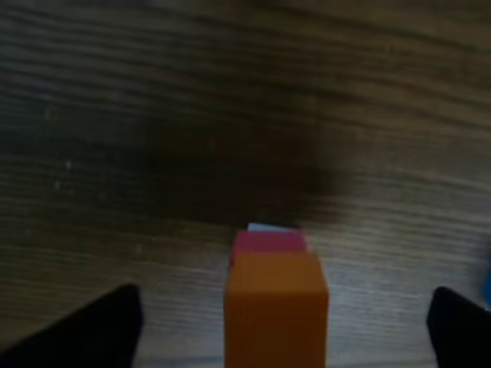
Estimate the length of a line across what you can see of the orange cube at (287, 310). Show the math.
Physical size ≈ 2.5 cm
Edges: (224, 310), (327, 310)
Size in pixels = 327 - 224 = 103 px
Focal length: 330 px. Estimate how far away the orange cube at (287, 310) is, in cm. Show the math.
Distance from the camera = focal length * physical size / size in pixels = 330 * 2.5 / 103 = 8.0 cm
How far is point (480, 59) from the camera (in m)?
0.15
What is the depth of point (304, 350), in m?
0.08
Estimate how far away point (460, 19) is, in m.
0.14
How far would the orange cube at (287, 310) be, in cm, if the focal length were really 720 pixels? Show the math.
Distance from the camera = focal length * physical size / size in pixels = 720 * 2.5 / 103 = 17.5 cm
